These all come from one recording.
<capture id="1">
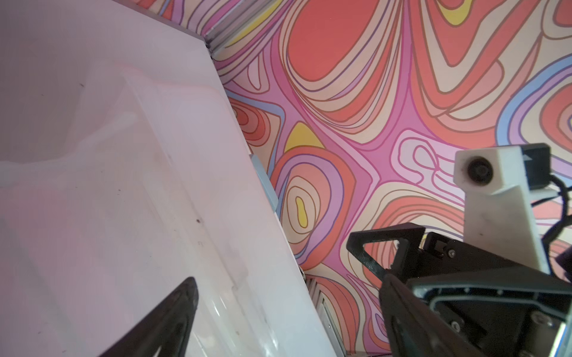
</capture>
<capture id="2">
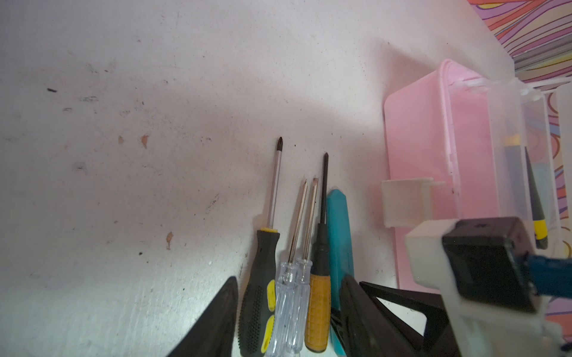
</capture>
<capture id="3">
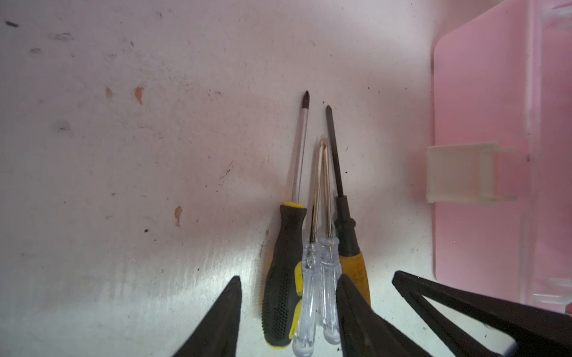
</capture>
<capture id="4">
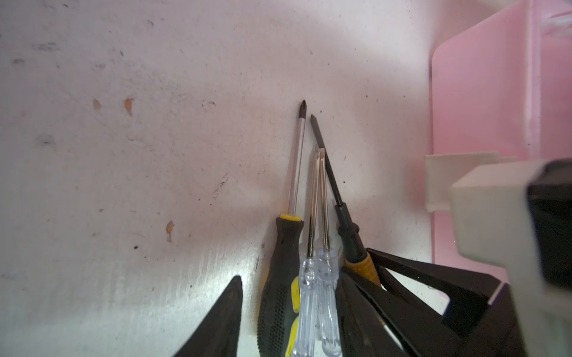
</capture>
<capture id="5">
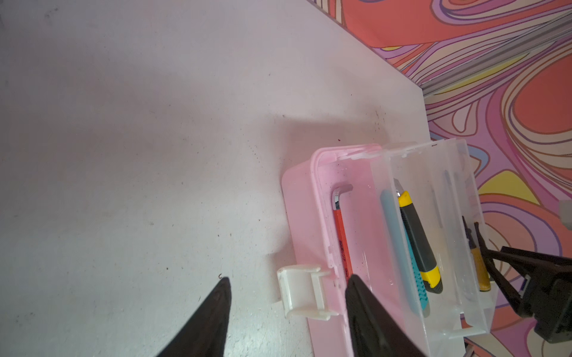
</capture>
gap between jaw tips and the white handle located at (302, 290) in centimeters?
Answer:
about 13.7 cm
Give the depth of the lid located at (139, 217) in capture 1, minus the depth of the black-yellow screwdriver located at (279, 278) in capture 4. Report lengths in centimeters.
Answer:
14.4 cm
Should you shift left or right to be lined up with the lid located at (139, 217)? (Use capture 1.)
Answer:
left
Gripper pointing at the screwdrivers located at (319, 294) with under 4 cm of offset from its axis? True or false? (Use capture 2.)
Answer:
false
